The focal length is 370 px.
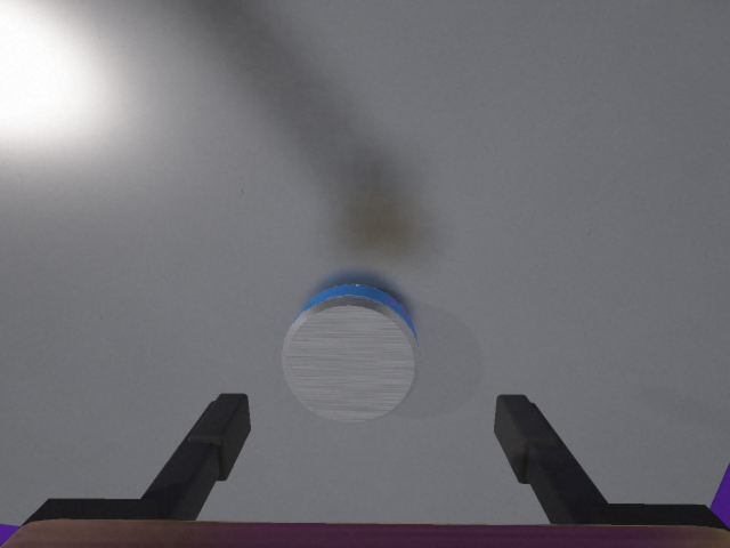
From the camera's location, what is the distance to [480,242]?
0.232 metres

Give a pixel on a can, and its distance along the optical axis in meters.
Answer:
[351,354], 0.217 meters

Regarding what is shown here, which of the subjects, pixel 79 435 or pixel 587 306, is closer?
pixel 587 306

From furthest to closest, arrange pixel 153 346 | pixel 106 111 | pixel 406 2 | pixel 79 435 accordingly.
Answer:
pixel 79 435
pixel 153 346
pixel 106 111
pixel 406 2

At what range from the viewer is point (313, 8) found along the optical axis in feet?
0.669

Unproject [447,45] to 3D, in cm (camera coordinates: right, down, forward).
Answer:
(4.6, -12.8, 20.5)

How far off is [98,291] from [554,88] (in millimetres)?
318

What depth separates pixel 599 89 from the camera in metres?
0.207

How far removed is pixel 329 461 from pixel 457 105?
0.862 feet

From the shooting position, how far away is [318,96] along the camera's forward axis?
8.47 inches

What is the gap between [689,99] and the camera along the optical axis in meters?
0.206

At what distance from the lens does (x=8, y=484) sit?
0.300 metres

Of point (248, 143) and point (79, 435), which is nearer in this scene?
point (248, 143)

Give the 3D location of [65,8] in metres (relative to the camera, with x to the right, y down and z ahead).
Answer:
(-0.172, -0.152, 0.210)

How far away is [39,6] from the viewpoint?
0.690 feet

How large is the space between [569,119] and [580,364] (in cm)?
15.8

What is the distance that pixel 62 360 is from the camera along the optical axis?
268 millimetres

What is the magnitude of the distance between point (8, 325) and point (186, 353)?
13.0 cm
